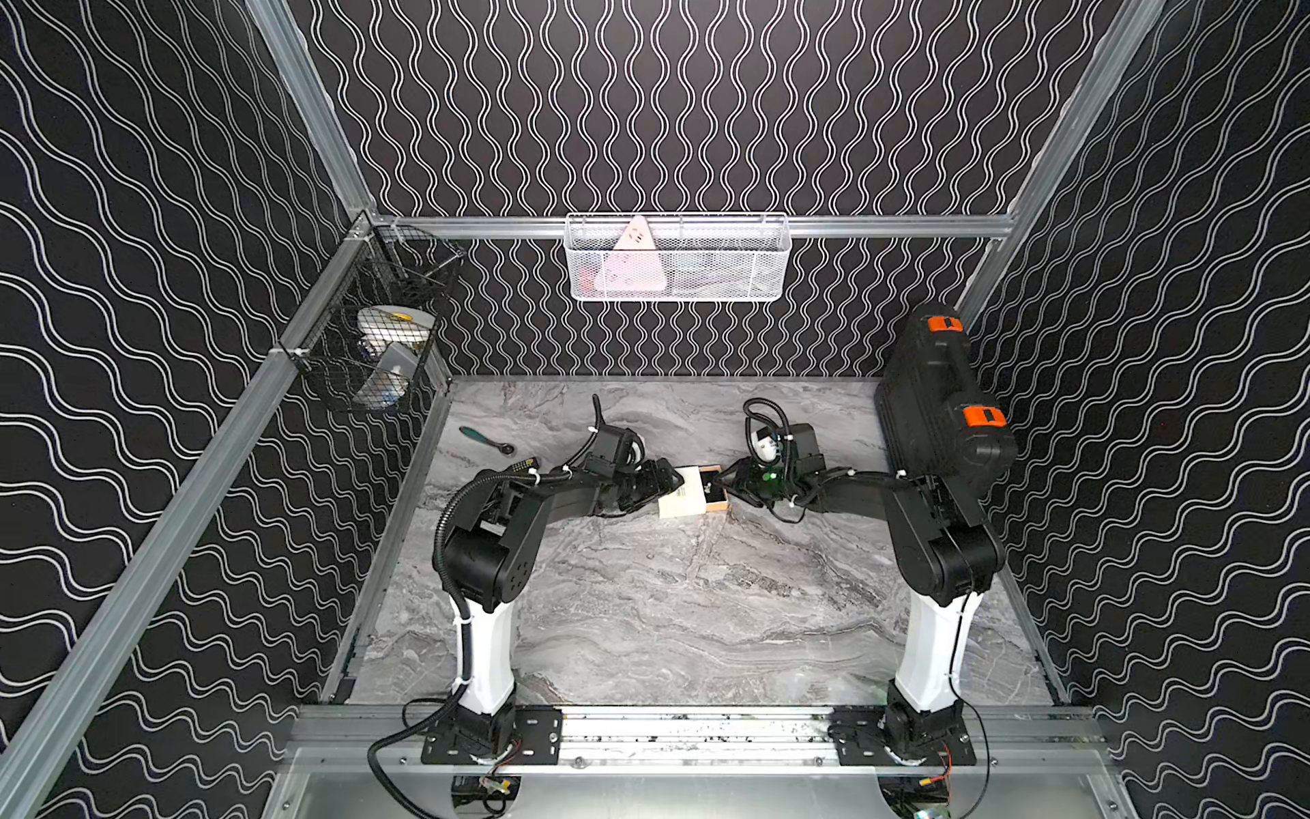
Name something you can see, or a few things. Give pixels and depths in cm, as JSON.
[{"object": "aluminium base rail", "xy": [328, 740], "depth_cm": 77.2}, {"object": "black tool case orange latches", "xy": [951, 435], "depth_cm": 81.4}, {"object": "pink triangle card", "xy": [634, 265], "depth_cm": 87.8}]
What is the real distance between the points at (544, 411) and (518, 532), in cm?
65.3
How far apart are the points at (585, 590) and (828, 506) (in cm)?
44.5
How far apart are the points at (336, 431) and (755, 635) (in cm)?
78.8
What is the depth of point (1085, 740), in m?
0.77
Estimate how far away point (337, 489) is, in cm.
86.9
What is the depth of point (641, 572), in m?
0.93
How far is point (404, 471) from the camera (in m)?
1.11
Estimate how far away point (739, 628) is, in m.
0.86
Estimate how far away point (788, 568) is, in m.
0.93
